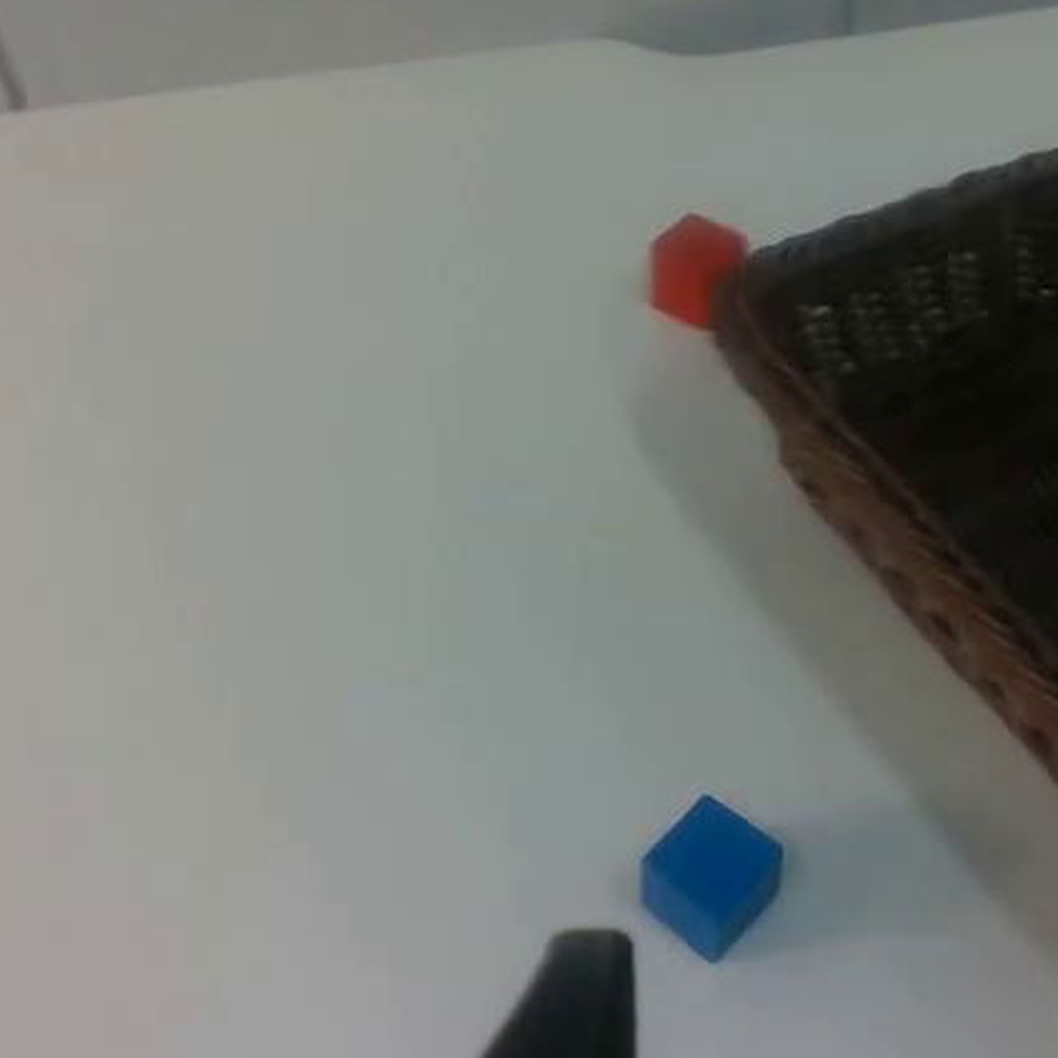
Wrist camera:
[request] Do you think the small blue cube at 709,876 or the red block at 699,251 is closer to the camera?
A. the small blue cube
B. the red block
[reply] A.
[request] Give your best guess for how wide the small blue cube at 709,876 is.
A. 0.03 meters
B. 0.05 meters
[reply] A.
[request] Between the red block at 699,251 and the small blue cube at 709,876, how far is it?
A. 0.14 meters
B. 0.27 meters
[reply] B.
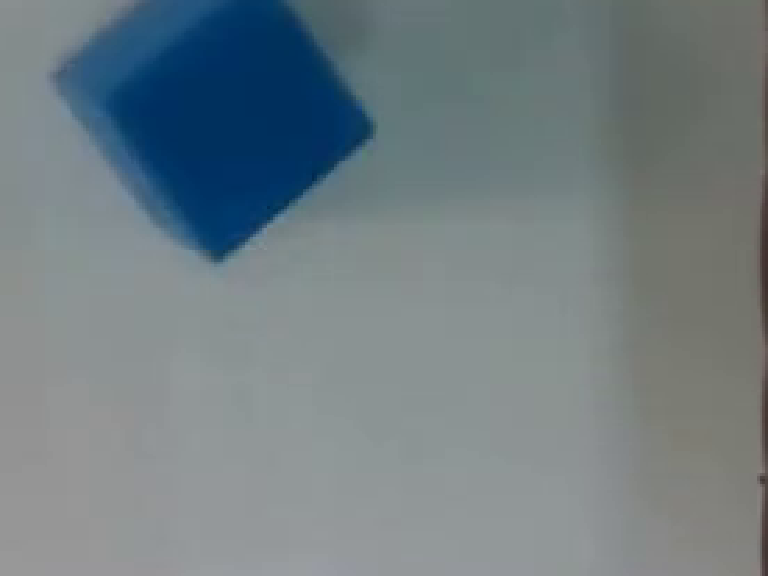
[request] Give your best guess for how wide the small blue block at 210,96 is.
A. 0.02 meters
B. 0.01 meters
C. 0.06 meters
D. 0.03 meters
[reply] D.
